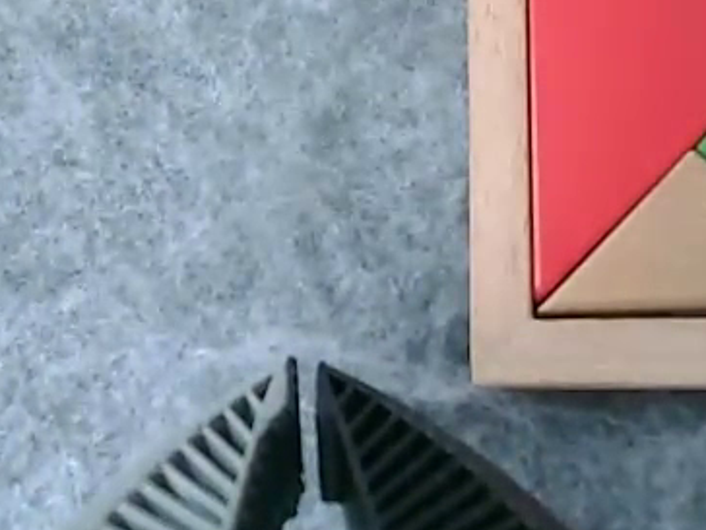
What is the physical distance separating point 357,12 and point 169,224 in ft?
0.17

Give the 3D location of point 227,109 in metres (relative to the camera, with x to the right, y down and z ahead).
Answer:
(-0.023, -0.029, 0.164)

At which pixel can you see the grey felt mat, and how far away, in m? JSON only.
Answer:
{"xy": [26, 101], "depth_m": 0.174}

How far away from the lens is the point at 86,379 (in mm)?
160

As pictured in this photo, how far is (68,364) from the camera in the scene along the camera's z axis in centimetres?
16.1

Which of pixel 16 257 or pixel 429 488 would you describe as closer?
pixel 429 488

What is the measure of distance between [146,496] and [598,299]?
7.2 centimetres

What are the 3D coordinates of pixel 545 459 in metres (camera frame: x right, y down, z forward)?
(0.031, 0.031, 0.139)

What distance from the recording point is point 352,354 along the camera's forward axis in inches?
5.88

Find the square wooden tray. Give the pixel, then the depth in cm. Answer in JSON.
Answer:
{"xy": [499, 101], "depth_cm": 14.2}

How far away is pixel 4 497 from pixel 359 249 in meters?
0.08

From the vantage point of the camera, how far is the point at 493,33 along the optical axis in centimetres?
14.5

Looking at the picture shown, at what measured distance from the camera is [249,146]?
0.16 m

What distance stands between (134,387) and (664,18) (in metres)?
0.11

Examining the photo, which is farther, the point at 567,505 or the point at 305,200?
the point at 305,200

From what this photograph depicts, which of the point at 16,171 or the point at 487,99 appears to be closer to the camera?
the point at 487,99

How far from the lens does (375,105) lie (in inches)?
6.21

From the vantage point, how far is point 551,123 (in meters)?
0.14

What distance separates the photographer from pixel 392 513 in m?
0.10
